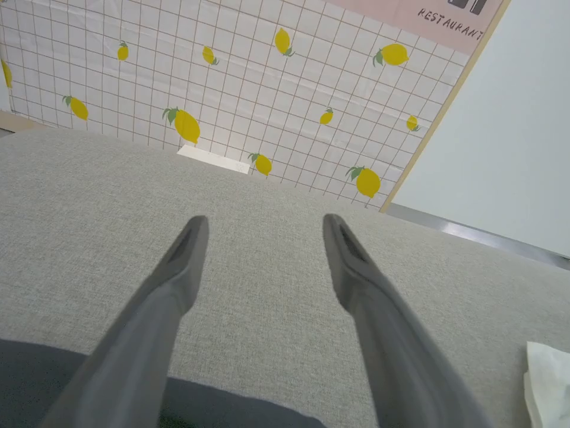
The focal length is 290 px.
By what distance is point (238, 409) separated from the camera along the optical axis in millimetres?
157

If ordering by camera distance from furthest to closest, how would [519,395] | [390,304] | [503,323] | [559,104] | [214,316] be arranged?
[559,104] → [503,323] → [519,395] → [214,316] → [390,304]

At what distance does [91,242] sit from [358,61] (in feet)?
2.368

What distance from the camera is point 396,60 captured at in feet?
2.366

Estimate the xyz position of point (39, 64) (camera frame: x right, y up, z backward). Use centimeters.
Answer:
(-67.5, 41.3, -70.8)

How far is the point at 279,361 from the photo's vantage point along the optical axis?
0.623ft

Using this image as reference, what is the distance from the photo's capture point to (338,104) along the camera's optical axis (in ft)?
2.551

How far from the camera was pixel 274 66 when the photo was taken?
0.726m

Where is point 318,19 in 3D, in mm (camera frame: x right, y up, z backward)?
(77, 453, -672)

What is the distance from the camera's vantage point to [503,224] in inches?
46.87

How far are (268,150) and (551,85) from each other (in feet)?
2.849

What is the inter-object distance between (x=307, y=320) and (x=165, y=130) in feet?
2.524

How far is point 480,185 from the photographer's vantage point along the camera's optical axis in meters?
1.095

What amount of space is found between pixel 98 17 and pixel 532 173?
1.419 m

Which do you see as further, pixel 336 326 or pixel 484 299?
pixel 484 299

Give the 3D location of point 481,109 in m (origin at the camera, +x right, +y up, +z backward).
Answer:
(0.603, 0.324, -0.950)

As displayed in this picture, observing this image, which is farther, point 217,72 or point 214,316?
point 217,72

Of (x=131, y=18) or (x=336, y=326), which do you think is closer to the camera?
(x=336, y=326)

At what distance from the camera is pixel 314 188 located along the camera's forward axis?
906 mm

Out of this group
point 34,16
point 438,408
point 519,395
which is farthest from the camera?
point 34,16

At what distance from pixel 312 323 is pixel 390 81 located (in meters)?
0.708

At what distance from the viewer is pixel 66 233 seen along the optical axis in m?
0.213

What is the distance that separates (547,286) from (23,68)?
47.92 inches
